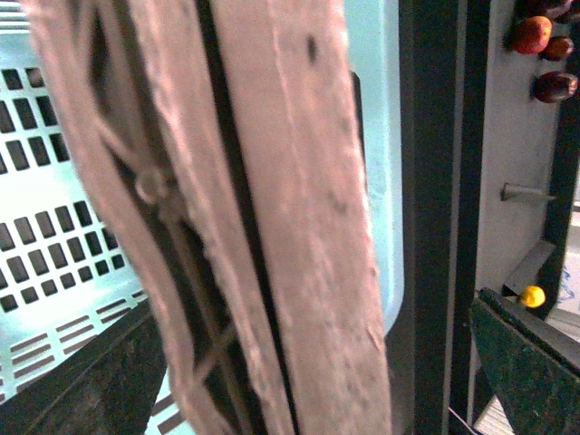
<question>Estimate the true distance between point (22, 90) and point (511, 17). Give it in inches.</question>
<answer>Approx. 36.3 inches.</answer>
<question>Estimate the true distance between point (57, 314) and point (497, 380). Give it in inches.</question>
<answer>Approx. 12.3 inches.</answer>
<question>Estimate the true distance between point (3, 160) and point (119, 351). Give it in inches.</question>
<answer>Approx. 10.0 inches.</answer>
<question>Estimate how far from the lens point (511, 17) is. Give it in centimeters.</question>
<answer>Approx. 77.9 centimeters.</answer>
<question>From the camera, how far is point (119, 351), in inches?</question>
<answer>Approx. 2.9 inches.</answer>
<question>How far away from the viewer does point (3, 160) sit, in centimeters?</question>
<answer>Approx. 25.3 centimeters.</answer>
